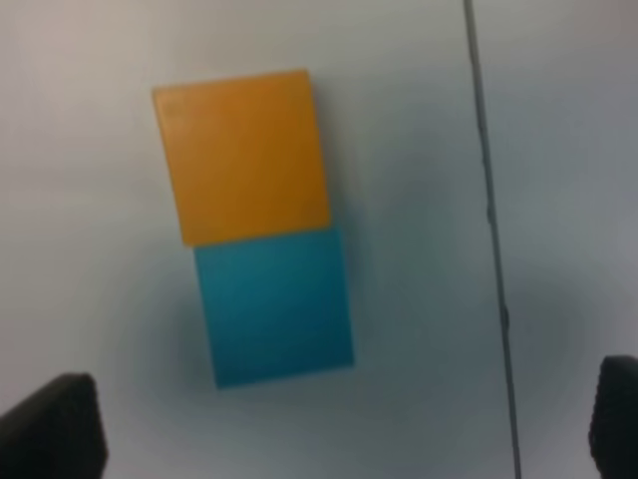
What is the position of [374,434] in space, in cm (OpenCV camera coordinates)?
(1.9, 7.1, 22.3)

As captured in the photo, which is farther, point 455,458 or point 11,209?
point 455,458

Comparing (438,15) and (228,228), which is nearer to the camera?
(228,228)

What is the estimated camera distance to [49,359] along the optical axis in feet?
0.666

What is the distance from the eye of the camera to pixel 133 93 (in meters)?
0.195

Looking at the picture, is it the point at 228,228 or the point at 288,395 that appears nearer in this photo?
the point at 228,228

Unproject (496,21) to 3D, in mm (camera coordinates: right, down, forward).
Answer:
(59, -73, 204)

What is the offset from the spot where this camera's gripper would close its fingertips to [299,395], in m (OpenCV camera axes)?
(-0.010, 0.025, 0.095)

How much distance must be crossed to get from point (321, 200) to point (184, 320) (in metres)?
0.067

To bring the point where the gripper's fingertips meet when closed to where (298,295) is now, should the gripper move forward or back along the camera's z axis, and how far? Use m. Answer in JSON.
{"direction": "forward", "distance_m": 0.061}

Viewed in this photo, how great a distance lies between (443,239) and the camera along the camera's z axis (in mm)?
215

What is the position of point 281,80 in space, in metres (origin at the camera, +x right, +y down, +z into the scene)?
(-0.011, -0.045, 0.171)

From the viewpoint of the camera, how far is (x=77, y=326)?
7.97 inches

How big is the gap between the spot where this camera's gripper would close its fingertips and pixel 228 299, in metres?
0.067

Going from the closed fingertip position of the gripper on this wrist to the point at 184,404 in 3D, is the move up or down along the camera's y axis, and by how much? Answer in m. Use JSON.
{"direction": "down", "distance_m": 0.026}

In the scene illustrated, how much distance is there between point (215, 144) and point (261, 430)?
10.4cm

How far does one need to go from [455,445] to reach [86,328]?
140 mm

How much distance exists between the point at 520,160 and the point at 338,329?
0.295ft

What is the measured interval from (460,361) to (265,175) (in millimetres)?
104

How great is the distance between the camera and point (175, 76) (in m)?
0.194

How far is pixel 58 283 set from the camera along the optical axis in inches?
7.88

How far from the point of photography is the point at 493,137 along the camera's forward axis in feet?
0.694

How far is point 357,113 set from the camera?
0.209 m

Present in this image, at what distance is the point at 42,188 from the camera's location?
196 millimetres

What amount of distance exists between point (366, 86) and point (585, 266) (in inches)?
4.12
